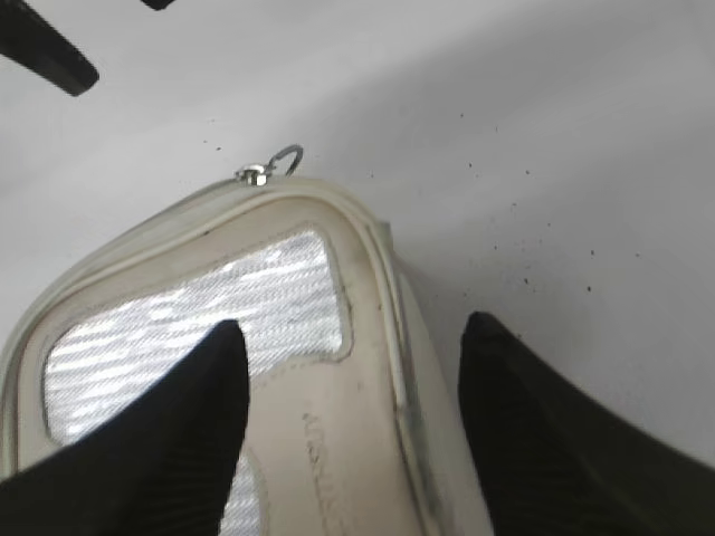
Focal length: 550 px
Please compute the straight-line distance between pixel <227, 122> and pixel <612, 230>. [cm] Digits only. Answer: 21.4
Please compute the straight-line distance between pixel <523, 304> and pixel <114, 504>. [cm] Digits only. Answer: 22.1
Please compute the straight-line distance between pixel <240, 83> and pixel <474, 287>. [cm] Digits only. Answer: 17.9
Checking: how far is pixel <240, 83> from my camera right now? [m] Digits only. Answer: 0.321
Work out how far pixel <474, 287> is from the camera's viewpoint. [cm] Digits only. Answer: 26.2
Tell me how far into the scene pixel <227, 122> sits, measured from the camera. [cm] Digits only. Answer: 31.9
